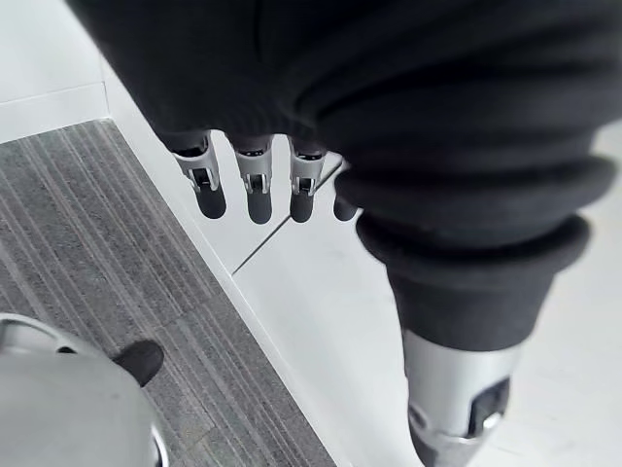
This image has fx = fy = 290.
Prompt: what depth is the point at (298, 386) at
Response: about 58.7 cm

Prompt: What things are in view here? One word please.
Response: Fingers, floor, wall

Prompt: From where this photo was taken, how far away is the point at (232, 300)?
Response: about 57.9 cm

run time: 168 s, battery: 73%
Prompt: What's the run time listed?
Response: The run time is 168 s.

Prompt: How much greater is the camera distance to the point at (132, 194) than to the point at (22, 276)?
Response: about 10.2 cm

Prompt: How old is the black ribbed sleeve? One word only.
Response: Unknown

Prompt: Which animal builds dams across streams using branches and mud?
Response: The beaver

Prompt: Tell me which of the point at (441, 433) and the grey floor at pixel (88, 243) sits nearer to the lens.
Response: the point at (441, 433)

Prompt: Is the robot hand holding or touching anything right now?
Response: No, the hand doesn't appear to be holding anything.

